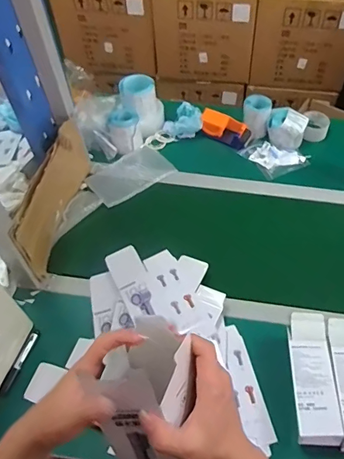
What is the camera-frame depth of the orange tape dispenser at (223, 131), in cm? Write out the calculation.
Edges: (200, 117), (249, 141)
Physical span parallel to the image plane ≈ 15.7 cm
Span in the image = √((249 - 200)² + (141 - 117)²) = 55 px
Focal length ≈ 410 px
Distance = focal length × physical span / span in the image = 410 × 15.7 / 55 = 117.0 cm
